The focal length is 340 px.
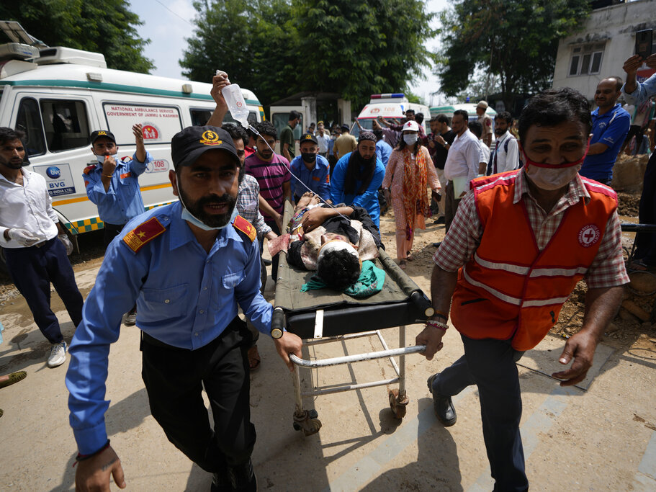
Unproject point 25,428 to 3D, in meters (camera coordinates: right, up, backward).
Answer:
(-2.30, -1.39, -2.63)

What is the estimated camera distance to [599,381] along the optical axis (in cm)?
263

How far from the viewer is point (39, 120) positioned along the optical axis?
4.96 m

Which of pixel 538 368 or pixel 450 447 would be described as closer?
pixel 450 447

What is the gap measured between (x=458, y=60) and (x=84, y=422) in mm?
29023

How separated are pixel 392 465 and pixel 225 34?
27.3 metres

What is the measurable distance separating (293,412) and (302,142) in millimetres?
2985

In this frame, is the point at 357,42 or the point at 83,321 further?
the point at 357,42

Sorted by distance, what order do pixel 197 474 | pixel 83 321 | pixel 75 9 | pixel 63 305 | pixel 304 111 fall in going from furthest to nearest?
pixel 304 111 → pixel 75 9 → pixel 63 305 → pixel 197 474 → pixel 83 321

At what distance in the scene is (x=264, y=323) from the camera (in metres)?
1.79

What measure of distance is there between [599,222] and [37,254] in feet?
13.9

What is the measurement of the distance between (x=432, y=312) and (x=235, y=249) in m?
1.05

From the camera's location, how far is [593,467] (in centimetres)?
201

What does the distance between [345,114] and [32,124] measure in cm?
1576

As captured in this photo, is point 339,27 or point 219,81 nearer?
point 219,81

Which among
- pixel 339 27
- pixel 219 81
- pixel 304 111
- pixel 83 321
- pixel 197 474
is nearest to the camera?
pixel 83 321

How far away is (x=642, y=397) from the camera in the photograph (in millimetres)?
2450

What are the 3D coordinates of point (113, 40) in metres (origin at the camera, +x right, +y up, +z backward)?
(-7.53, 7.22, -12.07)

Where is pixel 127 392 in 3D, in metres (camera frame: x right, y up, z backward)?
(-1.72, -1.26, -2.96)

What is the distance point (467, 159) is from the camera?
4962mm

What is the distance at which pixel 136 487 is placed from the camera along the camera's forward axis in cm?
214

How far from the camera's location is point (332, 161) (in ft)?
31.9

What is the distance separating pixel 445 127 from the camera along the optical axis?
6.79 metres
